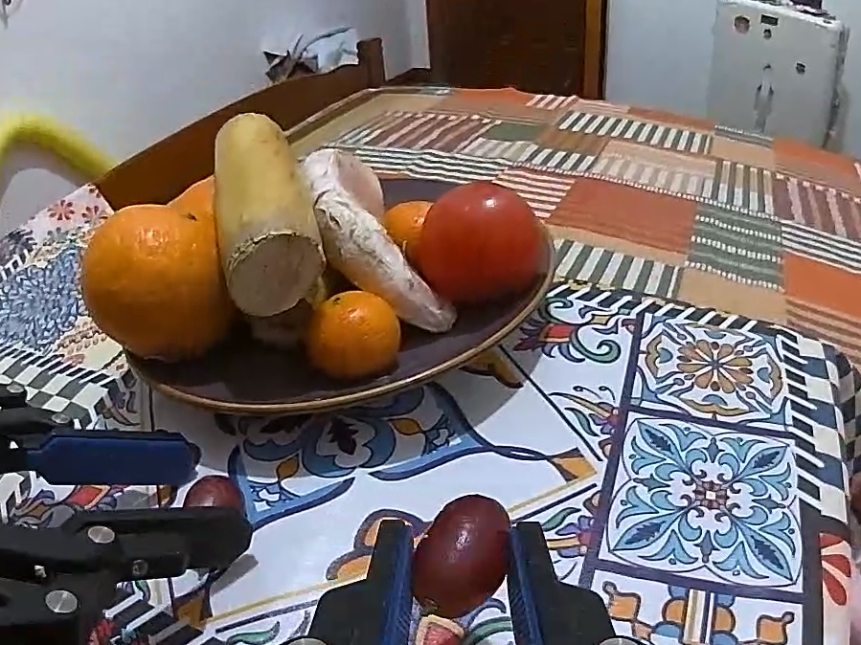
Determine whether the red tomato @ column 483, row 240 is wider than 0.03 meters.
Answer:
yes
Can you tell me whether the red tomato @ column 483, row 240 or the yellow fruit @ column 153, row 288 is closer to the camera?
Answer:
the yellow fruit
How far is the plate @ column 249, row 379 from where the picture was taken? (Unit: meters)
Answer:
approximately 0.217 meters
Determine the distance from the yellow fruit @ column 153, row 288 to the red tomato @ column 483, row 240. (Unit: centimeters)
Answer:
approximately 12.0 centimeters
